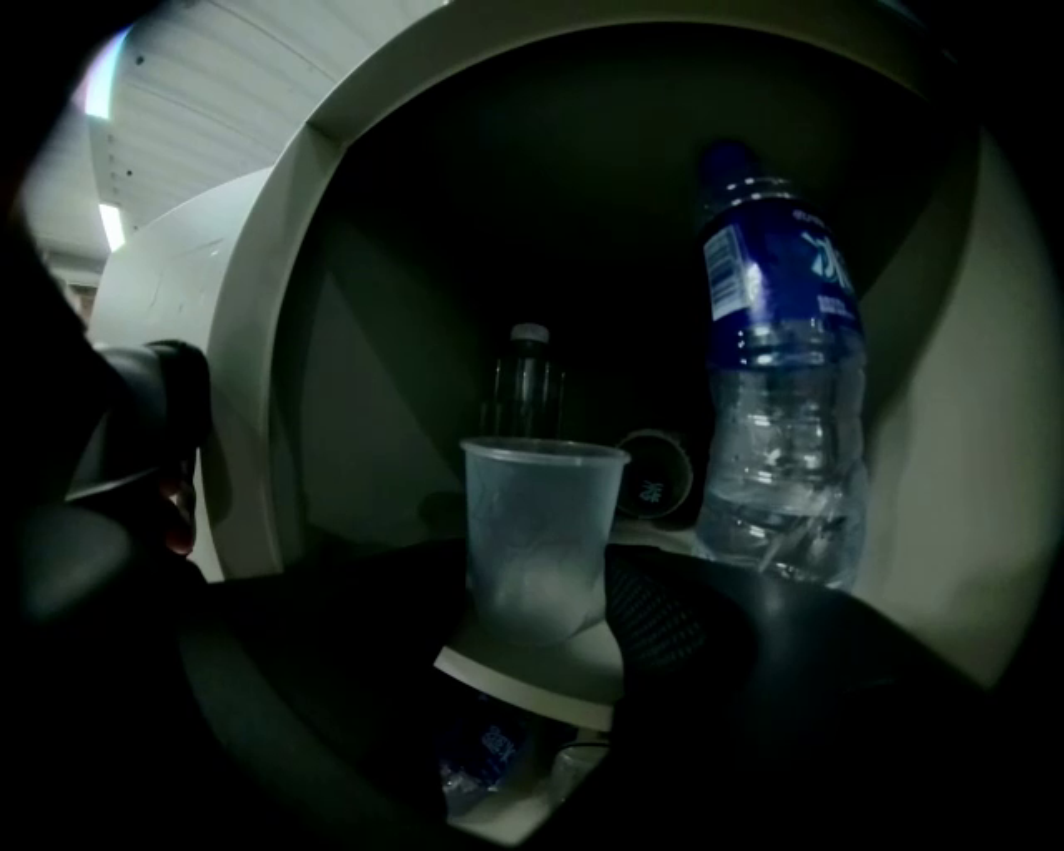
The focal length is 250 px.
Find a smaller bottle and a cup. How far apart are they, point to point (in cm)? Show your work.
Smaller bottle: at (526, 374), depth: about 23.7 cm
Cup: at (537, 529), depth: about 7.1 cm
Offset across the image: about 7.7 cm
Depth offset = 23.7 - 7.1 = 16.6 cm
Total distance = sqrt(offset across the image^2 + depth offset^2) = sqrt(7.7^2 + 16.6^2) = 18.3 cm
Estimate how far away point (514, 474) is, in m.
0.070
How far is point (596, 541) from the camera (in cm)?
7.9
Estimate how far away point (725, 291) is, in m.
0.067
